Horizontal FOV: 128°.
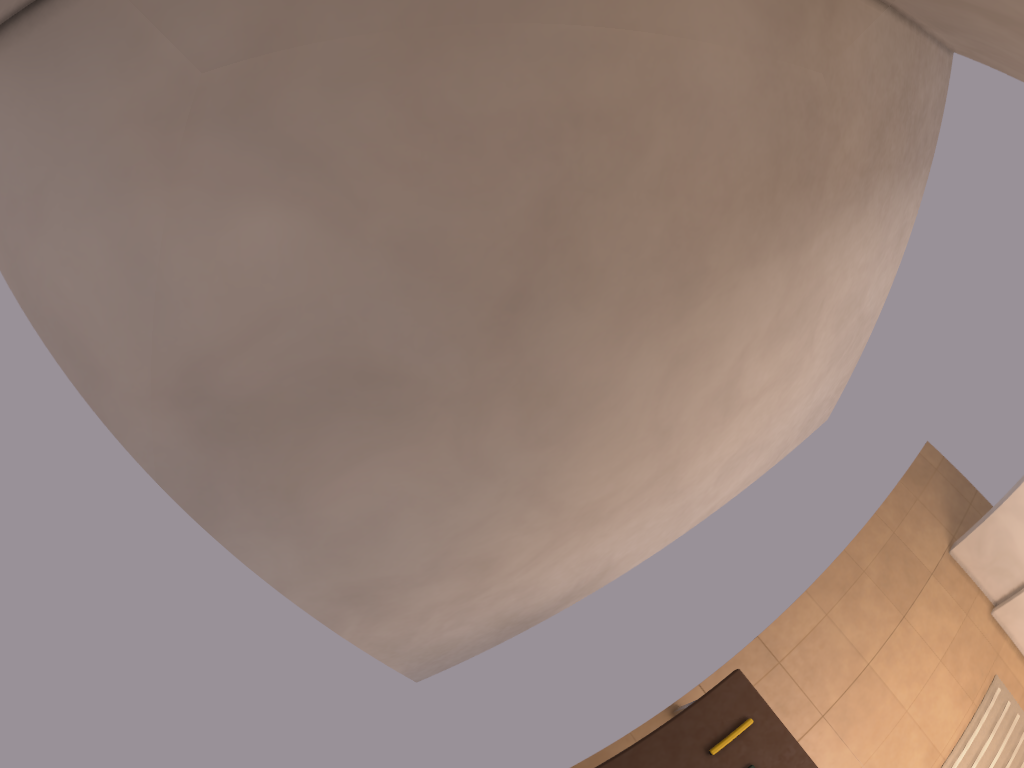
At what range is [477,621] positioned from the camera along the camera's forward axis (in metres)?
1.731

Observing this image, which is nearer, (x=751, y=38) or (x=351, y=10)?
(x=351, y=10)

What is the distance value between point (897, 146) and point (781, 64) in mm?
1065

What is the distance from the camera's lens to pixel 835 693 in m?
1.596

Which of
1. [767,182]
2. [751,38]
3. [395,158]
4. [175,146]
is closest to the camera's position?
[175,146]

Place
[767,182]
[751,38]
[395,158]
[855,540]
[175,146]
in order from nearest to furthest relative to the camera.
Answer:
[175,146], [395,158], [751,38], [767,182], [855,540]

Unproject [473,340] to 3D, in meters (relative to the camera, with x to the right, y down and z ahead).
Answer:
(-0.070, -0.079, 0.828)

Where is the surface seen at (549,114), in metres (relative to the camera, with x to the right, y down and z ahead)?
(0.057, -0.413, 0.620)

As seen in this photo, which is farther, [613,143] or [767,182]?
[767,182]

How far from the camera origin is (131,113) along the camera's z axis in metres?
0.341

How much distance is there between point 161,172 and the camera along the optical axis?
0.407 m

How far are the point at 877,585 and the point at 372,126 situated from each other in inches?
125.24

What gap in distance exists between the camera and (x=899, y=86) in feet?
3.240

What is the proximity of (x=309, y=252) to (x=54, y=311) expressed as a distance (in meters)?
0.402

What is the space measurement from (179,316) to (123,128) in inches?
10.88

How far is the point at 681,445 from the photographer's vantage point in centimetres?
159.6

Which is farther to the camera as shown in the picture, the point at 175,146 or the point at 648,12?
the point at 648,12

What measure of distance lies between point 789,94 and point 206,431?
141.5 cm

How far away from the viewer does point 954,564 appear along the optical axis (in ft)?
6.139

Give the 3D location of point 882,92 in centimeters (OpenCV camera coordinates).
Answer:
(124.7, -98.1, 96.2)

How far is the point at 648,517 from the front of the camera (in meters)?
1.908

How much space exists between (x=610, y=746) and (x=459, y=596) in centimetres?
117.5

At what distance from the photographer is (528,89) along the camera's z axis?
57.9cm
